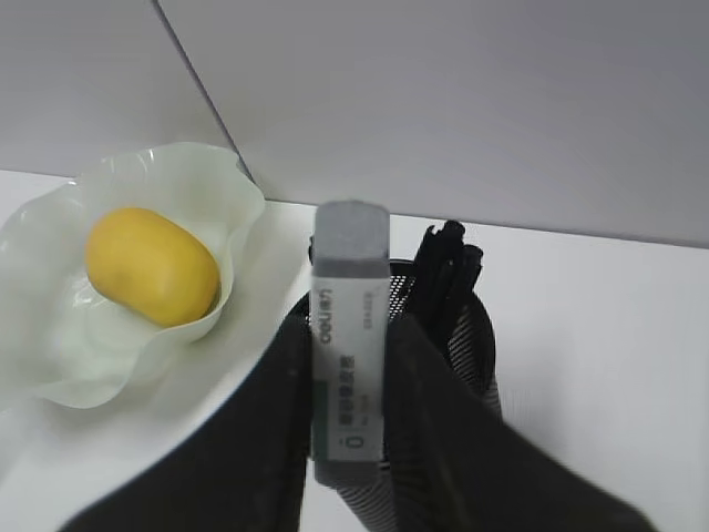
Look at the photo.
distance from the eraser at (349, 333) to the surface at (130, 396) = 26.2 cm
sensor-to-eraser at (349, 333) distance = 10.8 cm
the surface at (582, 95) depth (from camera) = 26.2 cm
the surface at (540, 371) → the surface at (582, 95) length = 13.5 cm
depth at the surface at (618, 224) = 30.7 cm
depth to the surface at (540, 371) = 26.9 cm
